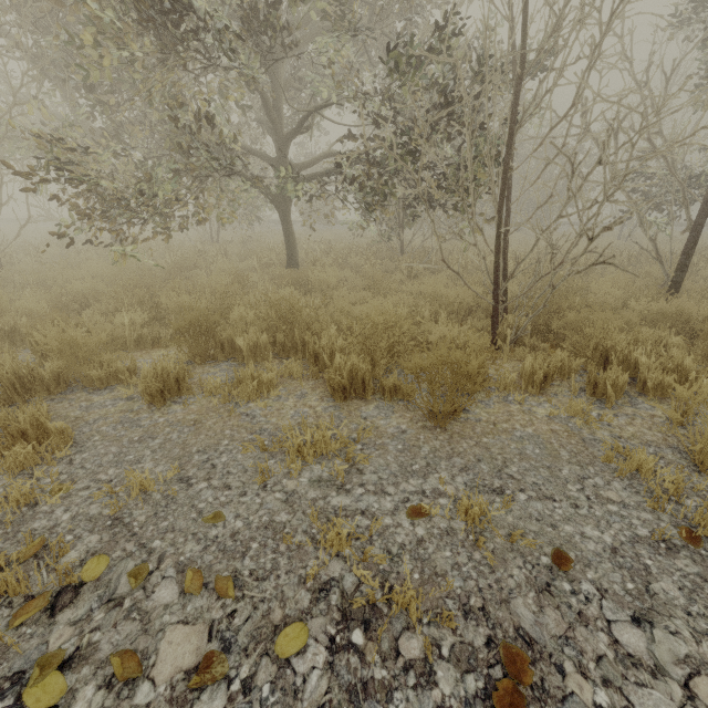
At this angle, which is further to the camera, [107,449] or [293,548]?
[107,449]

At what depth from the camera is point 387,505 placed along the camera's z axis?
2109mm

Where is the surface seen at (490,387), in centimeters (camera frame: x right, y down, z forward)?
(135, 33, 350)

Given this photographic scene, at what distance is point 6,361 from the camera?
305 centimetres

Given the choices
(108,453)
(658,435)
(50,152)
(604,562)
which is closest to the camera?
(604,562)

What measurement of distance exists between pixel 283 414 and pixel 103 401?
66.3 inches

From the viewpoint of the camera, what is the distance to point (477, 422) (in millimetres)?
2936

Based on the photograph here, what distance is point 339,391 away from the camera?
317 centimetres

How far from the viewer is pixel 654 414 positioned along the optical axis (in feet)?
10.1

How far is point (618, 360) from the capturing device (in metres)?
3.67

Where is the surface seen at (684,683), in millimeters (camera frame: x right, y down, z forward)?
(1224, 1220, 1312)

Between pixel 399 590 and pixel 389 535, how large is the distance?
0.96 ft

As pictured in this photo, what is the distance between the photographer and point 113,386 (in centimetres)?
347

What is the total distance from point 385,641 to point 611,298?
6.38m

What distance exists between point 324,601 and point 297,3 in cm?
657

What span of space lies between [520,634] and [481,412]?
1.80 meters

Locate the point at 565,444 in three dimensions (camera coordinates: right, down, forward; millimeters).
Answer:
(1597, 679, 2668)

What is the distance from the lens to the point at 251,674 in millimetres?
1306

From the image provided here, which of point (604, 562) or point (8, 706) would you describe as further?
point (604, 562)

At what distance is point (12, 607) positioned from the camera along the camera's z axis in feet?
5.06

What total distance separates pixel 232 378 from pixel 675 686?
3510 millimetres

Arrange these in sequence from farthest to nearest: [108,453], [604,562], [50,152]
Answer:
[50,152], [108,453], [604,562]

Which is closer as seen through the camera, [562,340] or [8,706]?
[8,706]
